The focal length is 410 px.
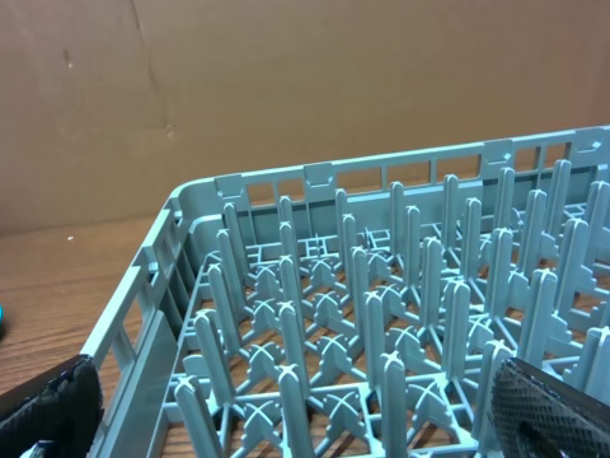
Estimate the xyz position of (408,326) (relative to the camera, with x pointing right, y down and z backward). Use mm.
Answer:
(88, 83, -353)

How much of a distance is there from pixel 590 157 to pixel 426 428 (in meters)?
0.33

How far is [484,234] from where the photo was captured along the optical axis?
43.7 cm

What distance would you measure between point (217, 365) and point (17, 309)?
0.32 metres

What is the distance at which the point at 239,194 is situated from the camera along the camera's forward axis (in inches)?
17.36

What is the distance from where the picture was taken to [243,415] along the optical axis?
10.86 inches

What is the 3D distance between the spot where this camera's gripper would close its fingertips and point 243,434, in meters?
0.21

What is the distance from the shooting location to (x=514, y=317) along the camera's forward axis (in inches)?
13.61

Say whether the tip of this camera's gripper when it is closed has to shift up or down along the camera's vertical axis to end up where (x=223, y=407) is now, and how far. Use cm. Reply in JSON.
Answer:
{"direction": "down", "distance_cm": 8.9}

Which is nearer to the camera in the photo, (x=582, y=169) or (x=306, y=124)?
(x=582, y=169)

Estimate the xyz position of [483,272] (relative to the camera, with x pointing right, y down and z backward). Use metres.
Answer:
(0.175, 0.043, -0.408)

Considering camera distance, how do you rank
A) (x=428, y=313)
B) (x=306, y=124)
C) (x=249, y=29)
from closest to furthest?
(x=428, y=313)
(x=249, y=29)
(x=306, y=124)

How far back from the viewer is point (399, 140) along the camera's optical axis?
593 mm

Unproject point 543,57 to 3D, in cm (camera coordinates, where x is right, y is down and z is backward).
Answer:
(31.6, -22.7, -54.9)

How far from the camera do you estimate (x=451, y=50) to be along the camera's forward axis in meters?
0.54

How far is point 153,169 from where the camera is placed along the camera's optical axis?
23.29 inches

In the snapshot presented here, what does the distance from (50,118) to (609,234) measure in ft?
2.20

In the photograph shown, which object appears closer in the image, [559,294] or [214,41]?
[559,294]

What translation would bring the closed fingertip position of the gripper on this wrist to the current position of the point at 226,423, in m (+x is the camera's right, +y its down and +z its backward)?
(-0.050, 0.095, -0.180)

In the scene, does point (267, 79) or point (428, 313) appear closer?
point (428, 313)

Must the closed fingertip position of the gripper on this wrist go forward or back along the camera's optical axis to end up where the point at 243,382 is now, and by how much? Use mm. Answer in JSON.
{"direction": "forward", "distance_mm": 220}

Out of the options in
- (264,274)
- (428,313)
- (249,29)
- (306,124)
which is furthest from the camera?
(306,124)

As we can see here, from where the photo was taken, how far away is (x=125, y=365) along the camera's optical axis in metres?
0.26

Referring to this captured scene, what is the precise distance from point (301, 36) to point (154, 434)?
1.536 ft

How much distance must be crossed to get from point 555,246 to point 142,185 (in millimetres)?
528

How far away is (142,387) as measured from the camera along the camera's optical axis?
263mm

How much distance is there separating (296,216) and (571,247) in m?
0.26
